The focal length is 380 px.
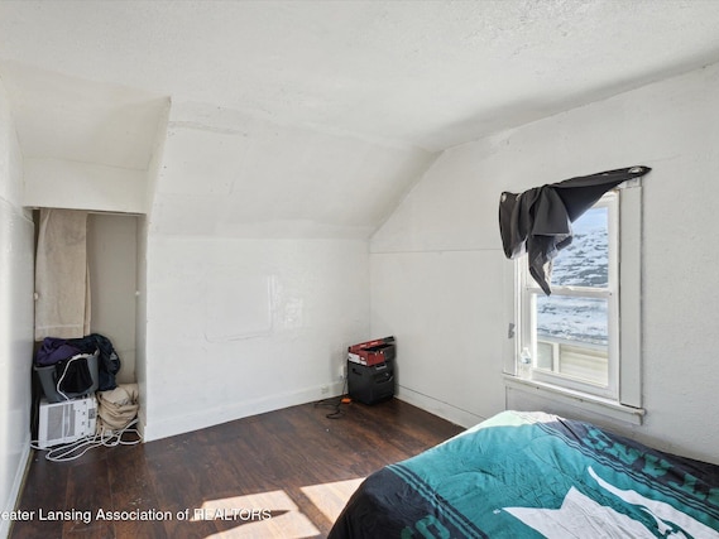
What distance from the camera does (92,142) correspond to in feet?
8.41

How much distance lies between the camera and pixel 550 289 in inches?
99.7

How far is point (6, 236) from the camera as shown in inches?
75.6

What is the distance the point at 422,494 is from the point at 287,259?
8.03ft

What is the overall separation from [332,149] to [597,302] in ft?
6.77

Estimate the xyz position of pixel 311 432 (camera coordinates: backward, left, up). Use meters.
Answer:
(-3.04, 0.38, -1.30)

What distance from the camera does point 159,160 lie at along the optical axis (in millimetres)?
2485

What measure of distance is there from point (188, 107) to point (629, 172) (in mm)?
2515

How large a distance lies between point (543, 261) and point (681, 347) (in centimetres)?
79

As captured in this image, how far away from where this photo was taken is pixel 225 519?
2031mm

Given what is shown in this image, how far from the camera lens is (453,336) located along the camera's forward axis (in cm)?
323

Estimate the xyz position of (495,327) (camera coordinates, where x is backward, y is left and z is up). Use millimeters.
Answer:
(-2899, -1017, -435)

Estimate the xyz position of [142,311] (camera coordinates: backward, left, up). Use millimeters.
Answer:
(-3079, 1771, -341)

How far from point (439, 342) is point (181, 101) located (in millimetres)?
2620

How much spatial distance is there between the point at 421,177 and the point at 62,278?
3155mm

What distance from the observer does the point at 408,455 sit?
271cm

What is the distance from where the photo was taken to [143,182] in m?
3.04

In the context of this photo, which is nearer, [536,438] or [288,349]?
[536,438]

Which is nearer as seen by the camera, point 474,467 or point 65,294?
point 474,467

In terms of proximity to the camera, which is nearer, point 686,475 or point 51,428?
point 686,475

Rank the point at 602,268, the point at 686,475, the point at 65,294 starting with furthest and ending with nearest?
the point at 65,294 → the point at 602,268 → the point at 686,475

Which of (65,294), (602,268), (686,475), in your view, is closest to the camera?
(686,475)

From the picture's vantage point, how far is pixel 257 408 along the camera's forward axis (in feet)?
11.1
